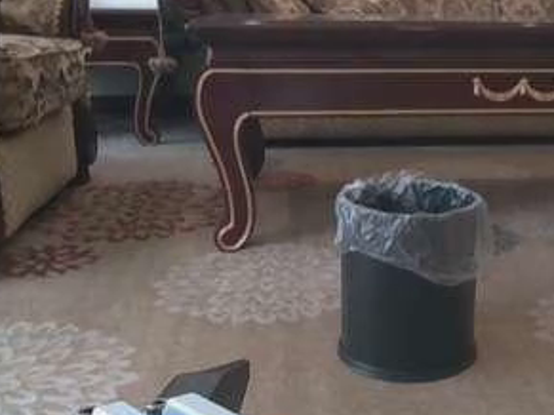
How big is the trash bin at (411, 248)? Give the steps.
True span ~ 32.6 cm
Endpoints: (411, 176), (411, 379)
Apparent span = 379 - 176 = 203 px
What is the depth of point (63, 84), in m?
1.799
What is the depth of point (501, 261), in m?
1.649
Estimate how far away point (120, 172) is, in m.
2.427
